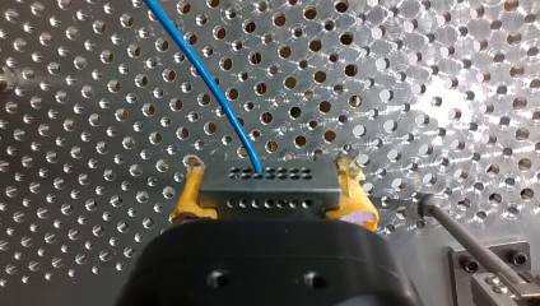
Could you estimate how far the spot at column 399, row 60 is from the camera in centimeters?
24.4cm
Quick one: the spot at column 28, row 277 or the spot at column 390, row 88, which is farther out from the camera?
The spot at column 28, row 277
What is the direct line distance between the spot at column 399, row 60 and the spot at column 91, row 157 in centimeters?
22.3cm
